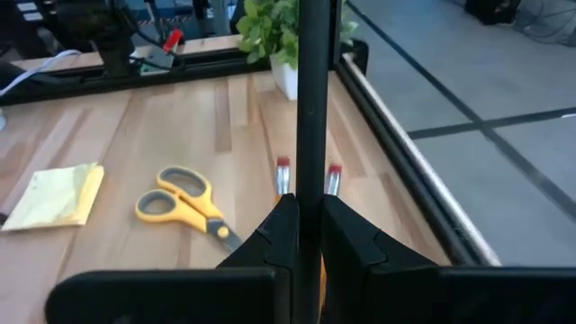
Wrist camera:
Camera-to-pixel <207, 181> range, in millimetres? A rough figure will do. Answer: 326mm.
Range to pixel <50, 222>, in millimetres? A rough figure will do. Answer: 294mm.
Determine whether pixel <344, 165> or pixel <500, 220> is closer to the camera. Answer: Pixel <344, 165>.
